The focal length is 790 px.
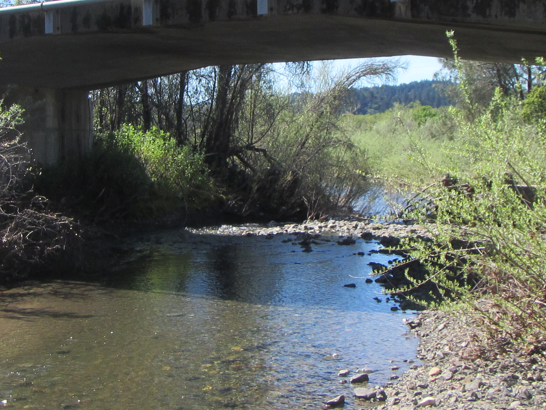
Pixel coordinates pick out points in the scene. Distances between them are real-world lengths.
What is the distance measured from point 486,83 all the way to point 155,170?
15650 millimetres

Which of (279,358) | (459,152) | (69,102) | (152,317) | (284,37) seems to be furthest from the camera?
(69,102)

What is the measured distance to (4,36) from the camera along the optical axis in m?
14.7

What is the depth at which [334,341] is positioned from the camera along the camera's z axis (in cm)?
881

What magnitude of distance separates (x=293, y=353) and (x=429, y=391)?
6.36 feet

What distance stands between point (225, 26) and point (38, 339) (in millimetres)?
6358

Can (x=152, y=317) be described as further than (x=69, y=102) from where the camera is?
No

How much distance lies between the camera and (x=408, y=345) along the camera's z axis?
852 centimetres

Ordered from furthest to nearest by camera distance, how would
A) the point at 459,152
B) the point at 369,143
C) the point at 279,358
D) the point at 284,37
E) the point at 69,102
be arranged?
the point at 369,143, the point at 69,102, the point at 284,37, the point at 279,358, the point at 459,152

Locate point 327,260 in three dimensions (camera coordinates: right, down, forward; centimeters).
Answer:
(105, 102, 1515)

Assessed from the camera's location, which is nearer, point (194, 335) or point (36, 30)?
point (194, 335)

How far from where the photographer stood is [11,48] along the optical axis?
15.4 meters

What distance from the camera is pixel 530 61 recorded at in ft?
55.4

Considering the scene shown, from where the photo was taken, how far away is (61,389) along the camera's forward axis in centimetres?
713

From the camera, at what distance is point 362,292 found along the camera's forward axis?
11.8 m

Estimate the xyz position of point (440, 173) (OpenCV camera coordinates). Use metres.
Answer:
(1.41, -0.27, 6.59)

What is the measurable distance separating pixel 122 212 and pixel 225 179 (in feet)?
14.6

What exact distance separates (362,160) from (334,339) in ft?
52.2

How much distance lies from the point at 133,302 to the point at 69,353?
2765mm

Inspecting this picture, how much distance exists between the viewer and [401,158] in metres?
8.08

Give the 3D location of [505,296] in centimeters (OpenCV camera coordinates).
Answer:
(205, 79, 705)

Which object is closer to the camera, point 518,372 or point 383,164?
point 518,372

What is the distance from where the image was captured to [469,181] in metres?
6.60
